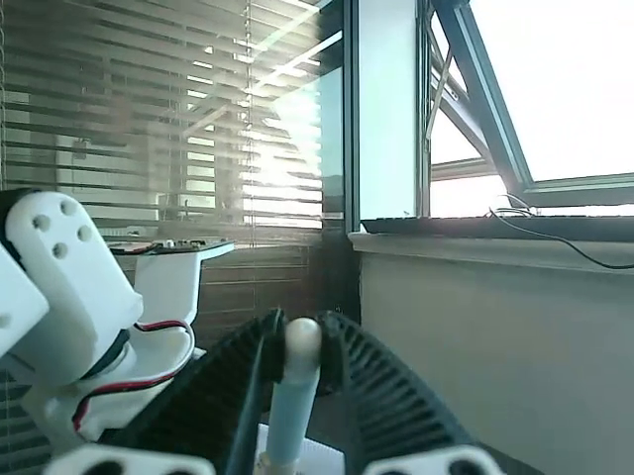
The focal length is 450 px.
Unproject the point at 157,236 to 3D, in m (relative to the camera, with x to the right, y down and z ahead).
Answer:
(-0.258, -0.003, 0.669)

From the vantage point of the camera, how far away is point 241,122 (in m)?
0.744

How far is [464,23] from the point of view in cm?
79.0

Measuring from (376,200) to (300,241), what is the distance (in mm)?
171

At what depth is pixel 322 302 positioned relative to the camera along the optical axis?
2.665 feet

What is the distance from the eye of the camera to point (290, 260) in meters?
0.781

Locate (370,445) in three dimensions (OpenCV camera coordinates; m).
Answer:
(0.007, 0.037, 0.080)

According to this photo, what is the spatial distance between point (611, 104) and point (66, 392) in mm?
792

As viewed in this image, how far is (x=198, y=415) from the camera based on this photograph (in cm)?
8.7

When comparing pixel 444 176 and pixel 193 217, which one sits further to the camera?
pixel 444 176

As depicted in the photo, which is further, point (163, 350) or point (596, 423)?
point (596, 423)

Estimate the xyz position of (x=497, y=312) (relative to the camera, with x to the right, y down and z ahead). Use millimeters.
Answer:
(214, 95, 570)

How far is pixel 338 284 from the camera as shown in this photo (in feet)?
2.722

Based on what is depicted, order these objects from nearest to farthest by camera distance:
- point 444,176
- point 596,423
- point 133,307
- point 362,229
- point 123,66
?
point 133,307, point 596,423, point 123,66, point 362,229, point 444,176

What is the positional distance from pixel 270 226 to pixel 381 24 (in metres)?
0.446

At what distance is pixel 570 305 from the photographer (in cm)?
49.1

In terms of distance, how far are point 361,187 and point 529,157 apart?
0.327 metres

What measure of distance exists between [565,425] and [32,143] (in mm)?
739

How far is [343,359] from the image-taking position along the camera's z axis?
106 mm

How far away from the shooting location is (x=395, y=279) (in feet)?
2.409

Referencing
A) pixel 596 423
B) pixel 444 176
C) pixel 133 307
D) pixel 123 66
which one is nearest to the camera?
pixel 133 307

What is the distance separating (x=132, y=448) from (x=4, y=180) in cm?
64.1

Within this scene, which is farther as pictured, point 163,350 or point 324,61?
point 324,61
